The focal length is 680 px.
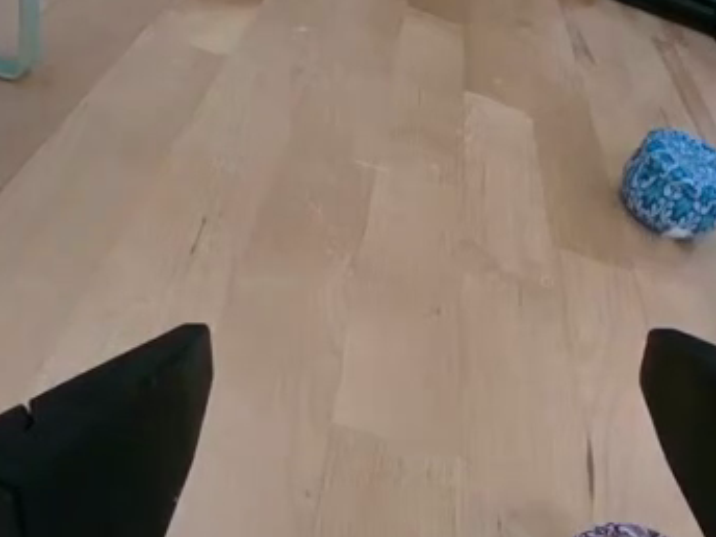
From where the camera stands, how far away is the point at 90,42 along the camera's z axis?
0.344 meters

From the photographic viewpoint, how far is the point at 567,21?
592mm

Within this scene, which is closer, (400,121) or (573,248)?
(573,248)

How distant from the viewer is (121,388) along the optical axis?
8.1cm

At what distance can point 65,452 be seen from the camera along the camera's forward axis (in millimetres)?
67

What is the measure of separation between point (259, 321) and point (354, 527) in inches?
3.23

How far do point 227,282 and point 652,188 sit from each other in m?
0.246

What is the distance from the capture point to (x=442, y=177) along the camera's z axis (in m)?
0.357

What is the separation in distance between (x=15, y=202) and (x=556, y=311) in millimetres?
233

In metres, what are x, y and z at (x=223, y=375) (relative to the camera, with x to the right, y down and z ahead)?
(-0.046, 0.036, 0.232)

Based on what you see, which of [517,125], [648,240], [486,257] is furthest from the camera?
[517,125]

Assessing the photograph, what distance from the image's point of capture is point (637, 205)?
1.246 feet

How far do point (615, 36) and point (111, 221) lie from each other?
516 mm

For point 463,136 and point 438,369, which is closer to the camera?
point 438,369

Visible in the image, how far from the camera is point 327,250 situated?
291 mm

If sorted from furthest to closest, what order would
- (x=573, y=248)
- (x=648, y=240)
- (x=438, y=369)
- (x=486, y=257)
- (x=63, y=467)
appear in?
(x=648, y=240) → (x=573, y=248) → (x=486, y=257) → (x=438, y=369) → (x=63, y=467)

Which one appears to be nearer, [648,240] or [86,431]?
[86,431]

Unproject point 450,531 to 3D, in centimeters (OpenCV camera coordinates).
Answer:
(3.0, 8.4, 21.8)

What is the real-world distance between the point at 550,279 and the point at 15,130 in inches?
9.83

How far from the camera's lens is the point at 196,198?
0.945 feet

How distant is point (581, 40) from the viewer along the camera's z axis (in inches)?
22.42

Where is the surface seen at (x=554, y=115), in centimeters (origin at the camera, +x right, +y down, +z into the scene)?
(13.3, -10.4, 45.1)

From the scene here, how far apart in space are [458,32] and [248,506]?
0.403 m
